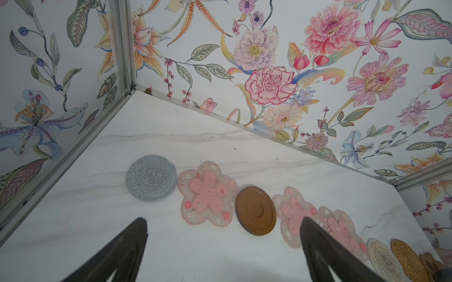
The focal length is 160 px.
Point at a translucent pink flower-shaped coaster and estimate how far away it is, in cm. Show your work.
Location: (209, 189)
Opposite edges: (205, 220), (209, 161)
Apparent size = √((209 - 205)² + (220 - 161)²) = 59 px
True size ≈ 14.1 cm
Depth = focal length · true size / apparent size = 160 · 14.1 / 59 = 38.2 cm
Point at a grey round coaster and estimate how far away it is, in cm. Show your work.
Location: (151, 179)
Opposite edges: (145, 156), (157, 200)
Apparent size = √((157 - 145)² + (200 - 156)²) = 46 px
True size ≈ 10.6 cm
Depth = focal length · true size / apparent size = 160 · 10.6 / 46 = 36.9 cm
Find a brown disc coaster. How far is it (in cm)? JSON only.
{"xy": [255, 208], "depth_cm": 39.7}
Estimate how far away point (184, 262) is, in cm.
29.1
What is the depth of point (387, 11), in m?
0.36
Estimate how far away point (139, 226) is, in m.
0.09
